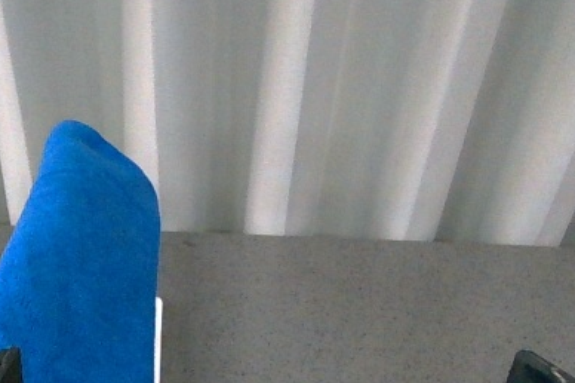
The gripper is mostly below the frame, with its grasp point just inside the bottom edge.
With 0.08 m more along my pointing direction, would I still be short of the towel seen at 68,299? yes
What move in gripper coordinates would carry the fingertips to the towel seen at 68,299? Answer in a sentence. You'd move 3.1 in to the left, 4.2 in down and 6.9 in forward.
